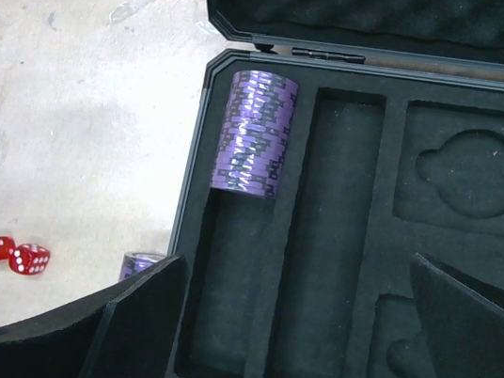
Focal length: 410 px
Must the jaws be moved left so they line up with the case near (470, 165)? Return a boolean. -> False
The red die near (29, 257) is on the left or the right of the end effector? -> left
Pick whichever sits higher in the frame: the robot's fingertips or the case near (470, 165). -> The case near (470, 165)
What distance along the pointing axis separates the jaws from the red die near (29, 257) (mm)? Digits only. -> 83
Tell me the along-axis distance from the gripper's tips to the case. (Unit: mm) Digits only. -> 89
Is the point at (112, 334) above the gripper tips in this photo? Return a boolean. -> False
